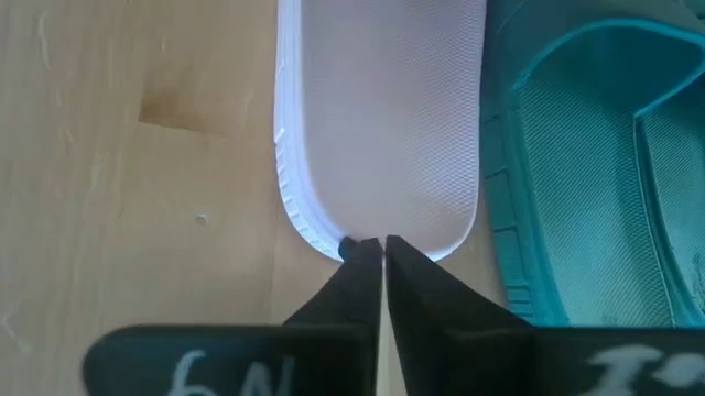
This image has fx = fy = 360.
Q: Along the viewing direction, how far away is the spot at pixel [501, 68]?
A: about 163 mm
Q: How much farther from the viewer is the spot at pixel [145, 167] than the spot at pixel [371, 259]?
A: about 28 mm
Q: What's the camera depth reading for the spot at pixel [203, 158]?
A: about 125 mm
Q: How much farther from the viewer is the spot at pixel [654, 98] than the spot at pixel [370, 242]?
A: about 92 mm
Q: Report the depth value at the spot at pixel [604, 233].
A: about 169 mm
